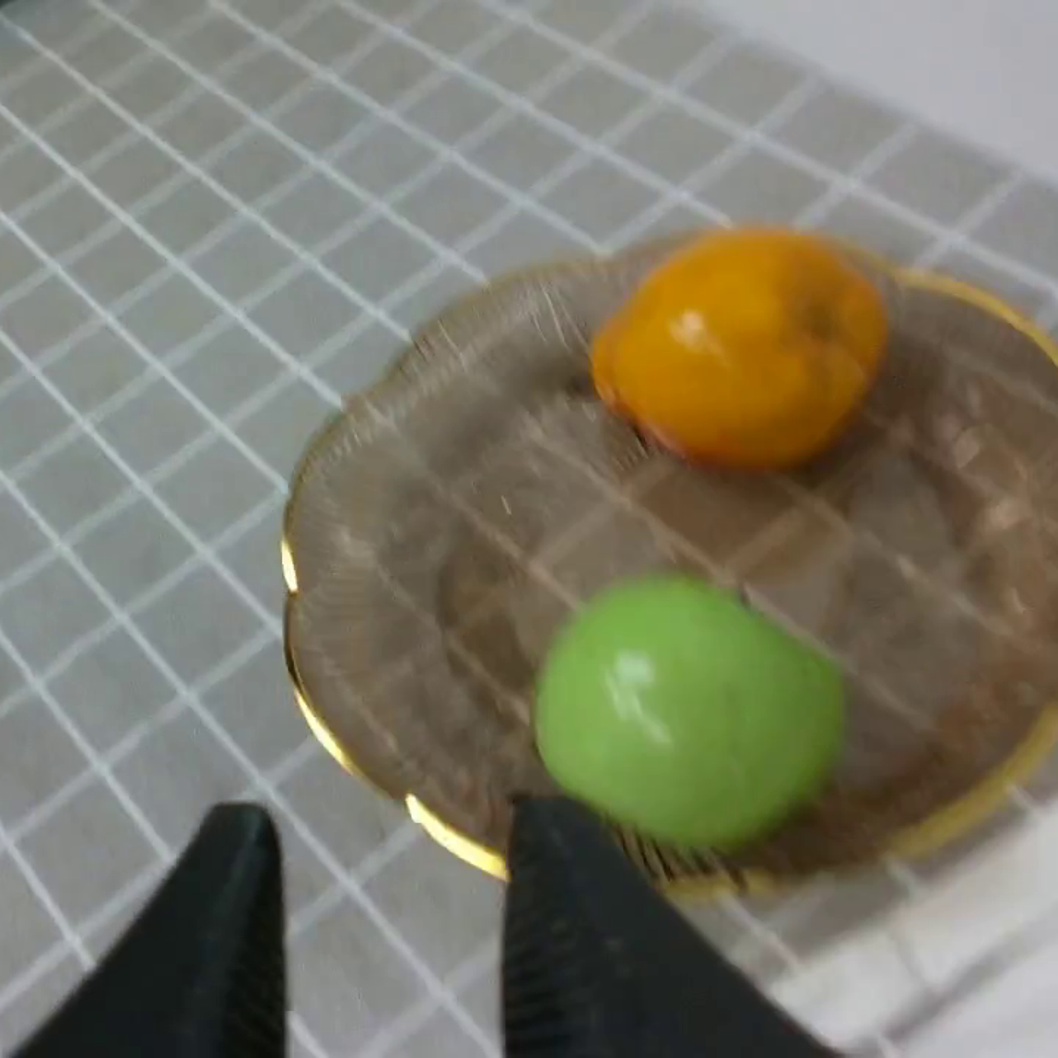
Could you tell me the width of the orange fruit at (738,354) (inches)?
About 3.0 inches across.

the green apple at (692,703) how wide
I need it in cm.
7.7 centimetres or so.

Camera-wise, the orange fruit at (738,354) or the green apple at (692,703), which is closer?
The green apple is closer to the camera.

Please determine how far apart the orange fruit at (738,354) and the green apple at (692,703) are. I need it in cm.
Around 12.1 centimetres, point to point.

